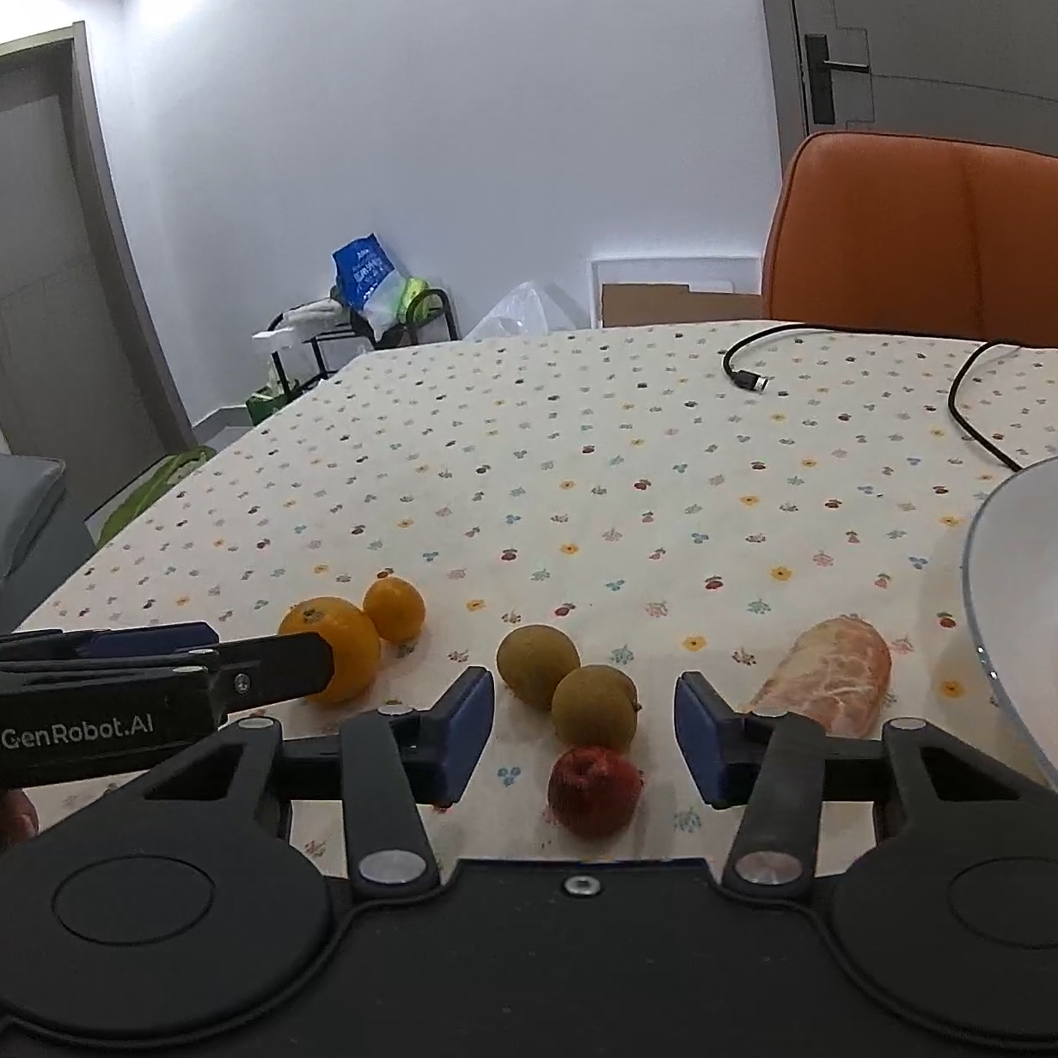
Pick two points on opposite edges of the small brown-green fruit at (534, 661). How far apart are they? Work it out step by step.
Actual size ~ 2.4 cm
Edge pixels: (514, 692), (557, 629)
Size in the image = sqrt((557 - 514)**2 + (692 - 629)**2) = 76 px
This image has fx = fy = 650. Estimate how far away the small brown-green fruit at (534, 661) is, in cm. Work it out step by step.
Depth = focal length * actual size / size in the image = 650 * 2.4 / 76 = 20.5 cm
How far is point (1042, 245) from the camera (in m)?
0.448
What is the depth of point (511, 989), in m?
0.041
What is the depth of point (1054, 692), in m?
0.153
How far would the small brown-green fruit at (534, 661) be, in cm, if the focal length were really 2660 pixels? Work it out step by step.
Depth = focal length * actual size / size in the image = 2660 * 2.4 / 76 = 84.0 cm
